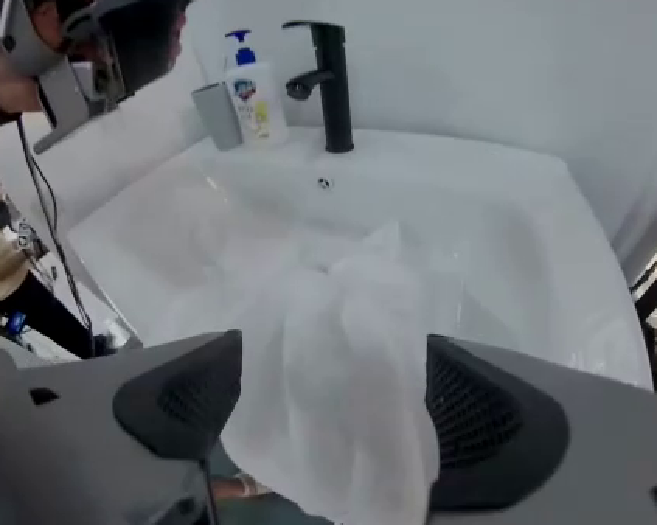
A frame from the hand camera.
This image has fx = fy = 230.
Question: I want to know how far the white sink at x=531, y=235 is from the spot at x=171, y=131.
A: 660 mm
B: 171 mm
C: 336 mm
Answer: A

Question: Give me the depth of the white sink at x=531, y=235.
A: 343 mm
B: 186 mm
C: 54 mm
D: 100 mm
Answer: B

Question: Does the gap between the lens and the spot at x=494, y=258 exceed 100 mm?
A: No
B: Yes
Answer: B

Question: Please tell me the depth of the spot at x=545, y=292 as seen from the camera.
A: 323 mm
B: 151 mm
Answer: B

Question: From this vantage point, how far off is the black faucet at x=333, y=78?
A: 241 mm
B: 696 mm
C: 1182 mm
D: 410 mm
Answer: A

